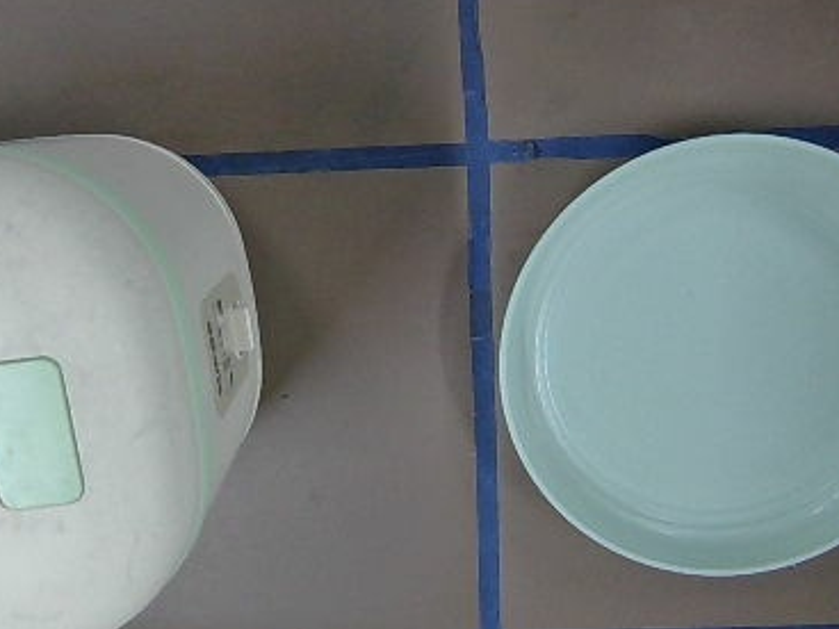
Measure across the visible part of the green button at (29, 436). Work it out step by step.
Real size ≈ 4.5 cm
Edges: (14, 361), (43, 506)
Apparent size = √((43 - 14)² + (506 - 361)²) = 148 px
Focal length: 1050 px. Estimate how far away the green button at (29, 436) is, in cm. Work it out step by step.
Depth = focal length · real size / apparent size = 1050 · 4.5 / 148 = 31.9 cm
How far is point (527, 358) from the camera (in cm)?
47.3
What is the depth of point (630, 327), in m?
0.476
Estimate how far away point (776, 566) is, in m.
0.484
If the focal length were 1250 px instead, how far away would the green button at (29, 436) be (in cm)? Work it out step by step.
Depth = focal length · real size / apparent size = 1250 · 4.5 / 148 = 38.0 cm
